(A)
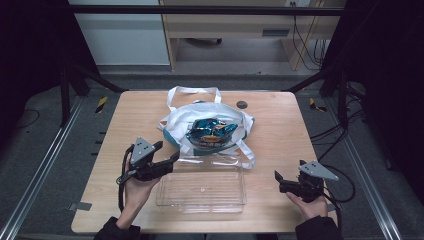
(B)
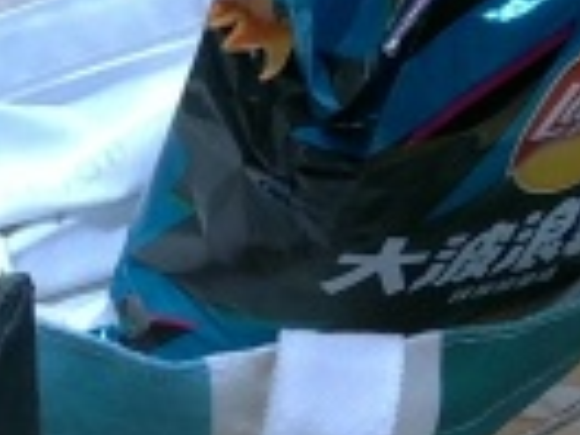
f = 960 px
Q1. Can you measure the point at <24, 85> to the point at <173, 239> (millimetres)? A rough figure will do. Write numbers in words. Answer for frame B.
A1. one hundred forty millimetres

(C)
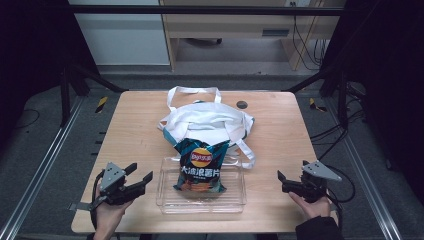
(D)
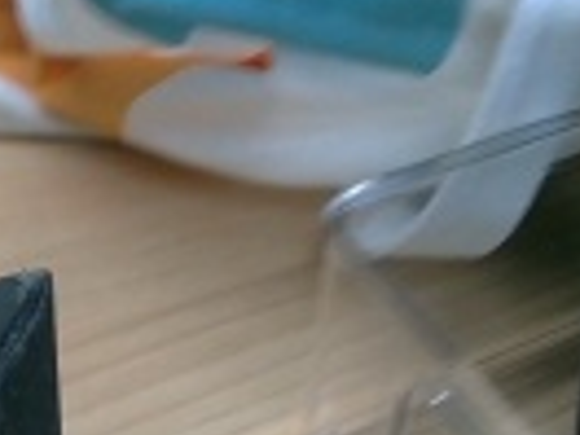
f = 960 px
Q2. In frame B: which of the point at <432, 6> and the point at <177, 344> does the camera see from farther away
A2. the point at <177, 344>

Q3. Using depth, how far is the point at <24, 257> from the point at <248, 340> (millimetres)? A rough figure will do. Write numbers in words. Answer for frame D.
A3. seventy-two millimetres

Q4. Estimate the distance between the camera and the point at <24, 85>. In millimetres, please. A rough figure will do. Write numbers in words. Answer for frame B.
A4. three hundred fifty-one millimetres

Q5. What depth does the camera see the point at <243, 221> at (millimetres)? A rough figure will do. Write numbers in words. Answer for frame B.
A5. two hundred seventeen millimetres

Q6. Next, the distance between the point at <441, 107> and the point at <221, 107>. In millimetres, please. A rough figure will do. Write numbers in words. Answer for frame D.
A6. sixty-two millimetres

